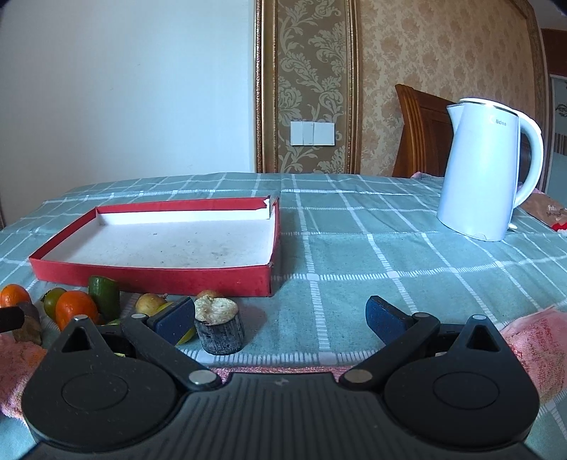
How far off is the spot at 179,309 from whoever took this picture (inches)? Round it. ~4 inches.
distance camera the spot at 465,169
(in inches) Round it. ~14 inches.
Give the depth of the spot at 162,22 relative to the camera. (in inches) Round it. ~26 inches.
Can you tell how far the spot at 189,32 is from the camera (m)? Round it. ~0.71 metres.
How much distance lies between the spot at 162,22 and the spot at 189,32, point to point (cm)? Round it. ~12 centimetres.
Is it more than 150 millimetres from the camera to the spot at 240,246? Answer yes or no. Yes.
